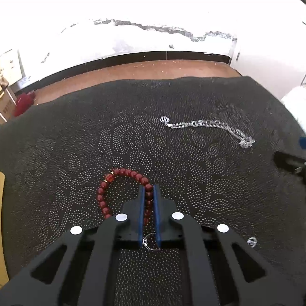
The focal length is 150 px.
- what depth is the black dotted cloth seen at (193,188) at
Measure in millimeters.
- 150 mm
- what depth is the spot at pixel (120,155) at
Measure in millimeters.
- 169 mm
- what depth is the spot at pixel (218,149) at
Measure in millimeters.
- 178 mm
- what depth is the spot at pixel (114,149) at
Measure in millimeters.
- 173 mm
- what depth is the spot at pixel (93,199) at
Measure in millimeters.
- 140 mm
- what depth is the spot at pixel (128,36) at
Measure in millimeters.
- 956 mm
